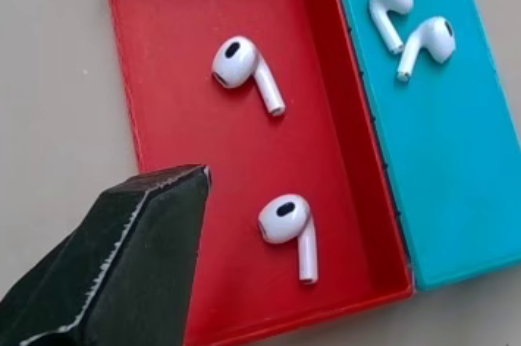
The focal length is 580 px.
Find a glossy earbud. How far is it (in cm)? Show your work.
Position in the image: (238, 59)
Edge pixels: (217, 51), (277, 87)
Apparent size = sqrt((277 - 217)^2 + (87 - 51)^2) = 70 px
Physical size: about 2.4 cm
Distance from the camera = focal length * physical size / apparent size = 580 * 2.4 / 70 = 19.9 cm
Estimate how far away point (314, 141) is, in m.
0.211
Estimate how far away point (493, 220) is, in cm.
22.1
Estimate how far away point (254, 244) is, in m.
0.195
